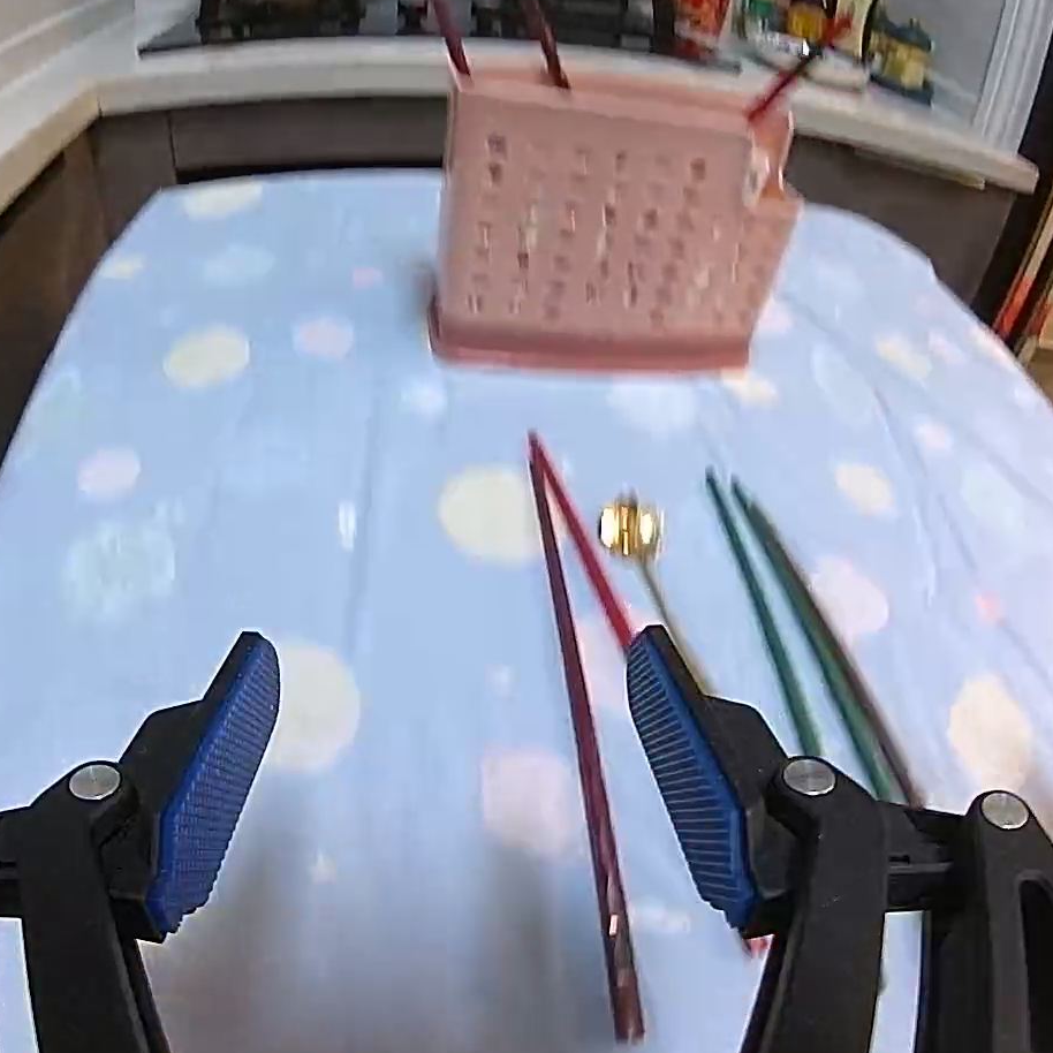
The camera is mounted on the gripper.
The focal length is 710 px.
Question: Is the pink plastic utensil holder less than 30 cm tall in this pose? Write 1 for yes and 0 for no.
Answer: 1

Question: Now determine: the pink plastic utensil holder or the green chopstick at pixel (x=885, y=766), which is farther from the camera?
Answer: pink plastic utensil holder

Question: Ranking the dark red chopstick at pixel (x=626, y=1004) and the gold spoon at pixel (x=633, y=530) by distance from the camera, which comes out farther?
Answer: gold spoon

